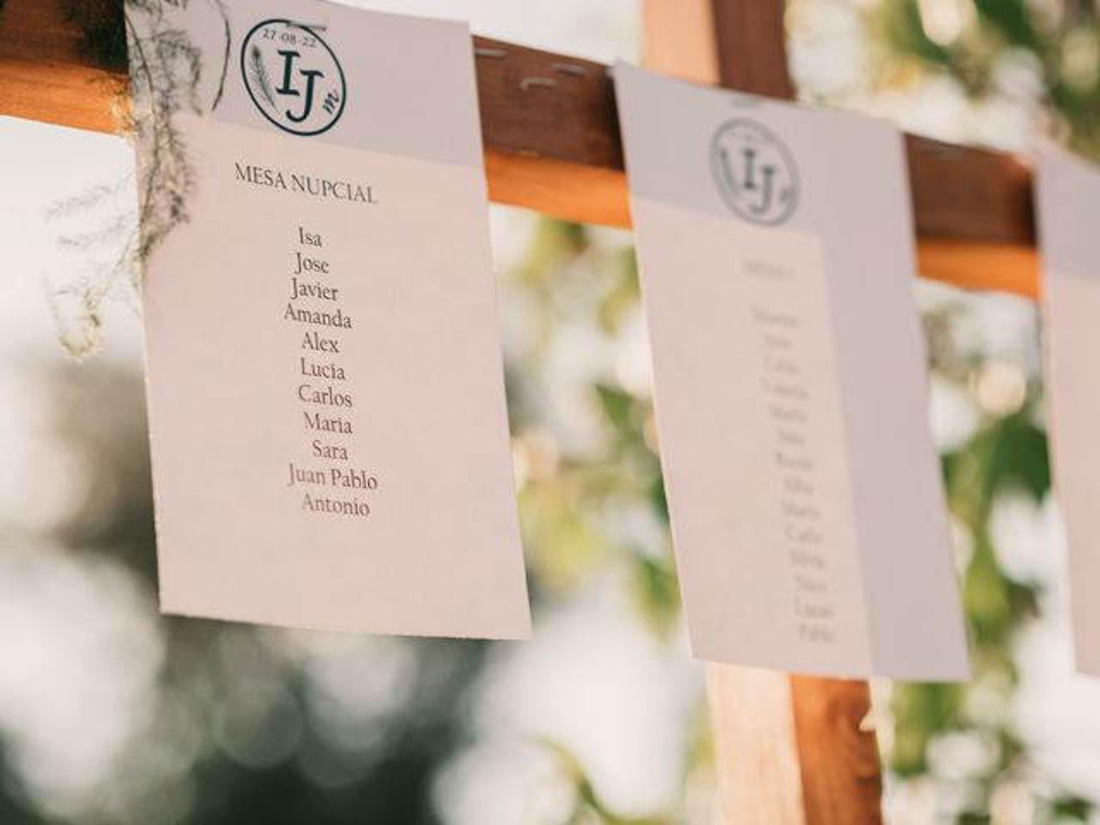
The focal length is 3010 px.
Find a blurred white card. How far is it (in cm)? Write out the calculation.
Position in the image: (791, 385)
Opposite edges: (724, 91), (853, 674)
Size in the image = sqrt((853 - 724)^2 + (674 - 91)^2) = 597 px
Physical size: about 17.3 cm
Depth = focal length * physical size / size in the image = 3010 * 17.3 / 597 = 87.2 cm
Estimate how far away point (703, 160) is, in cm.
87.9
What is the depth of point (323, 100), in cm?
79.7
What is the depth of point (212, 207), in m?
0.77
